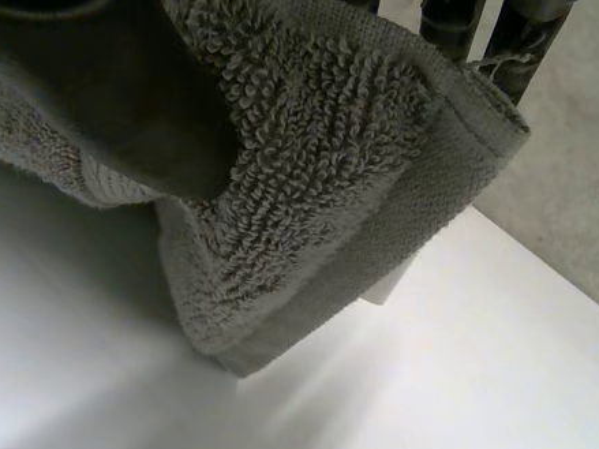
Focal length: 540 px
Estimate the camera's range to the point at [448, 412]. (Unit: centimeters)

31.3 centimeters

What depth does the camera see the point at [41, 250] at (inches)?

9.7 inches

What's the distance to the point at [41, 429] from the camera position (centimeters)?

18.3 centimeters

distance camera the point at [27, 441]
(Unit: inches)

7.0 inches

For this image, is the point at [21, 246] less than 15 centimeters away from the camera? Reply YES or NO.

NO

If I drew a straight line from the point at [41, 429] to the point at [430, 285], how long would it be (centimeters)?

31.7 centimeters

